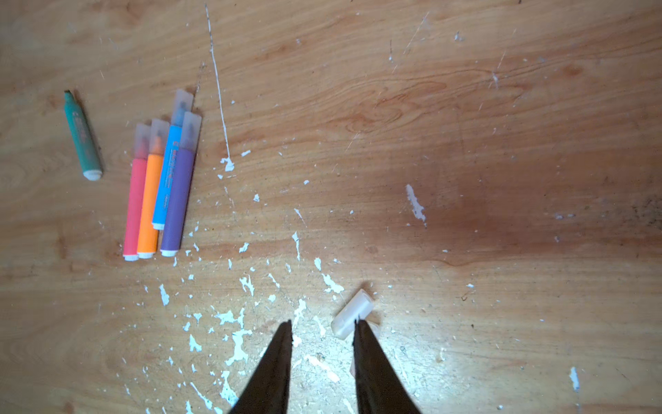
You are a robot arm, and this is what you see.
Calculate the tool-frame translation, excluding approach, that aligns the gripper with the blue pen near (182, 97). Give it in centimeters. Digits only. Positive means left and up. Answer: [14.1, 6.9]
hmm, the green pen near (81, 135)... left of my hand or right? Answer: left
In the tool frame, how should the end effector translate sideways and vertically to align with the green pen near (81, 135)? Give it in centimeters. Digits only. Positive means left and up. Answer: [28.2, 2.8]
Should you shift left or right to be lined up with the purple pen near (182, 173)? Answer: left
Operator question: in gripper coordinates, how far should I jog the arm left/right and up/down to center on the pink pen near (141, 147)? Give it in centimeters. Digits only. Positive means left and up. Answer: [19.0, 2.4]
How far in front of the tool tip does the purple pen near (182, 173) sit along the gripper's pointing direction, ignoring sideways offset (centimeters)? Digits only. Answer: 15.6
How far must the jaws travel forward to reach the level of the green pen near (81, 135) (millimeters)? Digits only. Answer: 218
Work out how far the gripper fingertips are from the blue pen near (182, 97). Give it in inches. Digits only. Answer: 9.9
